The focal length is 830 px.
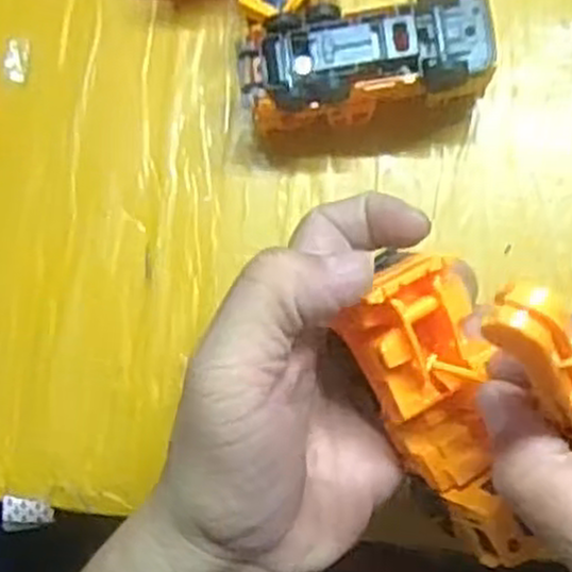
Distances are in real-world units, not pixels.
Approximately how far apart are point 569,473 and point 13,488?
0.25m

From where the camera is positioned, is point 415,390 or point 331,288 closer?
point 331,288

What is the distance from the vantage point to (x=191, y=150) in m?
0.39

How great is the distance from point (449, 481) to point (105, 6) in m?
0.28

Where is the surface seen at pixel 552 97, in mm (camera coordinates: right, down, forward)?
(118, -82, 382)

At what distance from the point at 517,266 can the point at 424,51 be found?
3.90 inches

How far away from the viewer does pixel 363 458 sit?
0.28 metres

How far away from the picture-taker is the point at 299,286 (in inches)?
9.05

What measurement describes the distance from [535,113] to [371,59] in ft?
0.27

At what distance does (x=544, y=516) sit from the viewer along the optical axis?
0.710ft

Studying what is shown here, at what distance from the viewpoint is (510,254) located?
1.219ft

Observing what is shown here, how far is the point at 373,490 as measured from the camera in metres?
0.28

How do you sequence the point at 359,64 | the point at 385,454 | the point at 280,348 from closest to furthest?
the point at 280,348 → the point at 385,454 → the point at 359,64

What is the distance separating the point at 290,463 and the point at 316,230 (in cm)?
9.0

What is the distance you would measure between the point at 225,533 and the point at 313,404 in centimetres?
5.8

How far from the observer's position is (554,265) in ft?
1.21

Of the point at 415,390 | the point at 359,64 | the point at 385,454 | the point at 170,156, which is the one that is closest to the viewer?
the point at 415,390

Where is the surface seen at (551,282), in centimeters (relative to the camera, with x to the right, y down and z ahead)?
(11.5, 0.0, 36.6)

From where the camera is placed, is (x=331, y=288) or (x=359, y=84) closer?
(x=331, y=288)

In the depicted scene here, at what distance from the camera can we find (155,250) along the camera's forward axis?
38.3 cm

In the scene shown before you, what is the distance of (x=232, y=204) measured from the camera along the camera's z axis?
38.3 centimetres

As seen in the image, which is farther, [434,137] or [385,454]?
[434,137]

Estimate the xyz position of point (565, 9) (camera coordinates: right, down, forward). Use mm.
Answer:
(124, -121, 389)
